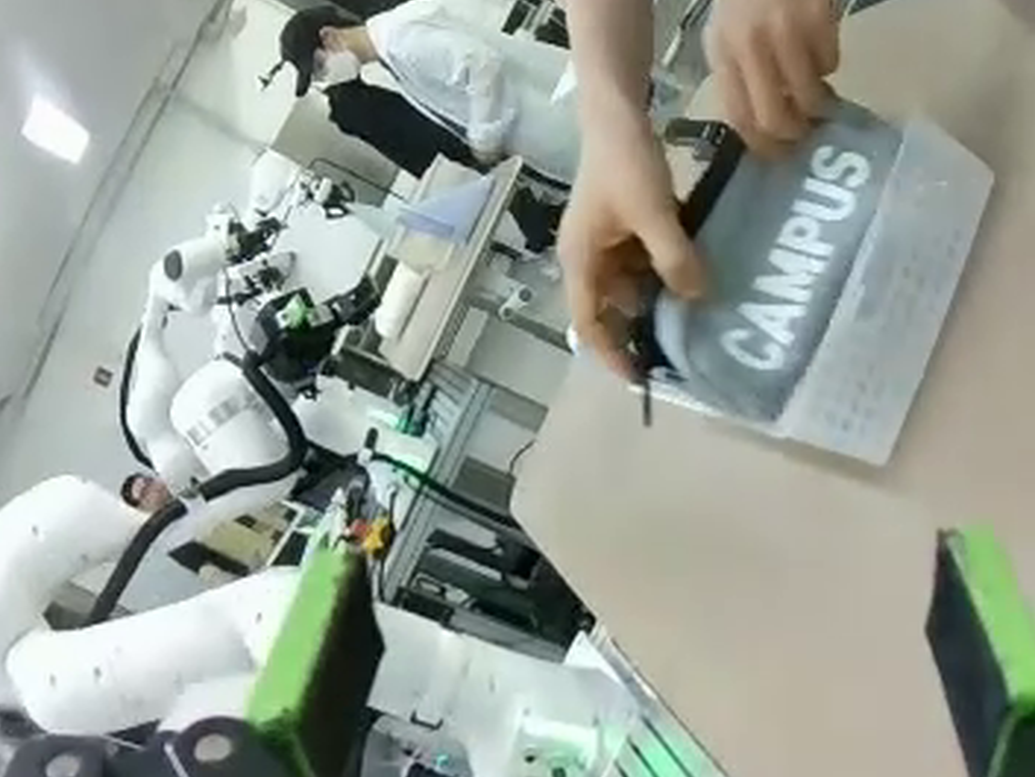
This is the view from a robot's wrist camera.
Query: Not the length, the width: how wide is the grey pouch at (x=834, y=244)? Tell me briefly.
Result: From the image, the width of the grey pouch at (x=834, y=244) is estimated at 16.0 cm.
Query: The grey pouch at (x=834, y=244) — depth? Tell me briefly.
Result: Seen from the camera, the grey pouch at (x=834, y=244) lies at a depth of 59.8 cm.
